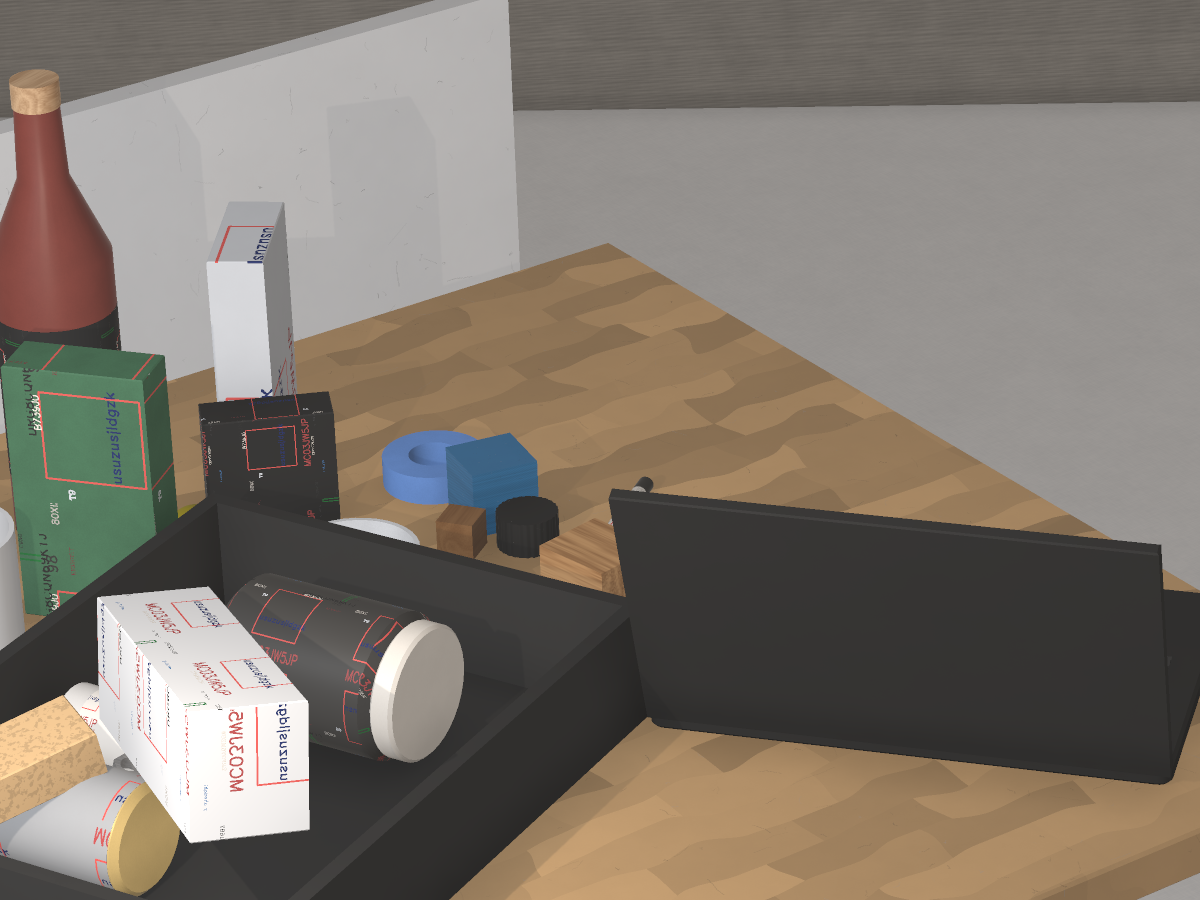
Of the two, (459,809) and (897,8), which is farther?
(897,8)

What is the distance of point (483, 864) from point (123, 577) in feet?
1.012

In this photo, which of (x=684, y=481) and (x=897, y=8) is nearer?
(x=684, y=481)

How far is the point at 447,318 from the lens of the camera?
10.502ft

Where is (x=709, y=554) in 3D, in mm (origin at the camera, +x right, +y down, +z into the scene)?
(60, 58, 2582)

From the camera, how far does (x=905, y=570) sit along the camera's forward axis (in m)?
2.551

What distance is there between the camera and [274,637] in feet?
8.715

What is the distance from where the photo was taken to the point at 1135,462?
4.962m

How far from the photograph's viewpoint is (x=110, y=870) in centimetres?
252.5

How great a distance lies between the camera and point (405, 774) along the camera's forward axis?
2.664 metres

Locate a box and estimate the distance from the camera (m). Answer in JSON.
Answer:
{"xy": [273, 452], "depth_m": 2.911}

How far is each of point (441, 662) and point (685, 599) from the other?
150mm

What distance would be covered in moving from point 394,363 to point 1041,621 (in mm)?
715

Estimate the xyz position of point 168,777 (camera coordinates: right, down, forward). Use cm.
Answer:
(-22.8, 17.3, 247.6)

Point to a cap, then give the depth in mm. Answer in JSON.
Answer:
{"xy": [525, 525], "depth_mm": 2883}

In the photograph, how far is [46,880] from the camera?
8.013ft

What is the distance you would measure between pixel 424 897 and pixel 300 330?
2.933 ft

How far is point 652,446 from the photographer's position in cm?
302.2

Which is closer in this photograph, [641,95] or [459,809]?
[459,809]
